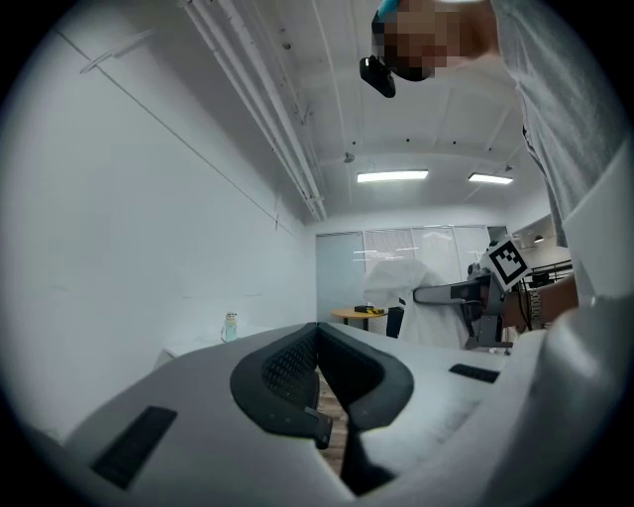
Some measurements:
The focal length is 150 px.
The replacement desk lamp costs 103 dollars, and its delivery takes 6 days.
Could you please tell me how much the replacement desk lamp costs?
The replacement desk lamp costs 103 dollars.
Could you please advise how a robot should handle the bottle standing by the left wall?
Grip gently and keep it upright.
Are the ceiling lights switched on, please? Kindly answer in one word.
Yes
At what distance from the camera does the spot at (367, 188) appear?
It's about 3.47 m away.
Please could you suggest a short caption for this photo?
Fisheye view of a white-walled workspace
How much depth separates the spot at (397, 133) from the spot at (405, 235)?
Something like 0.89 m.
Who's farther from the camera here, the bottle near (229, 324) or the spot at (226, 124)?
The spot at (226, 124) is the more distant one.
